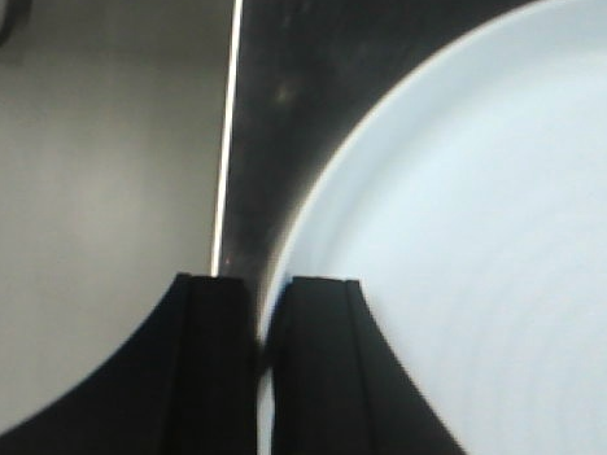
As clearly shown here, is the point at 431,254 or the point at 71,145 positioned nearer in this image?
the point at 431,254

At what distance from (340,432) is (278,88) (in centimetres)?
9.5

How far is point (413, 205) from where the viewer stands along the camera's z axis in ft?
0.505

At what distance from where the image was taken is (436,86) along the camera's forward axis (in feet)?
0.496

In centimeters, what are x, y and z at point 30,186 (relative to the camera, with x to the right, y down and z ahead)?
(-41.1, -6.2, 94.1)

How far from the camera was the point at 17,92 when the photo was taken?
0.950 m

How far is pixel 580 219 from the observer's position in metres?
0.158

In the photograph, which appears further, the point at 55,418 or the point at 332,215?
the point at 332,215

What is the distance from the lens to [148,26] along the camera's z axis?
0.970 meters

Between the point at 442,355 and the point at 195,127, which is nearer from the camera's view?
the point at 442,355

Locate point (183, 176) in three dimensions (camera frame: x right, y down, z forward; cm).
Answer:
(-18.0, -7.6, 95.5)

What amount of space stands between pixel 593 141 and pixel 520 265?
0.034 meters

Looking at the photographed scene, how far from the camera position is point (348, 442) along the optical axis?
81mm

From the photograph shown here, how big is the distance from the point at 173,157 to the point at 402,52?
2.727 feet

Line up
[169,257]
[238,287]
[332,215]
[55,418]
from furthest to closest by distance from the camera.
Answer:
[169,257] > [332,215] > [238,287] > [55,418]

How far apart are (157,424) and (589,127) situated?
12.8 centimetres

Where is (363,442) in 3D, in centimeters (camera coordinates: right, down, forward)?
(0.7, 2.6, 8.0)

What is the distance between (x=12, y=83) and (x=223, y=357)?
3.242 feet

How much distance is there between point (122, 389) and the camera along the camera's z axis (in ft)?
0.270

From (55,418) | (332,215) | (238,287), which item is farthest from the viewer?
(332,215)

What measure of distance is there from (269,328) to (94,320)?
2.853ft

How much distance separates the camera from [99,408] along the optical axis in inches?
3.02

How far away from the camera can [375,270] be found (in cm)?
15.2
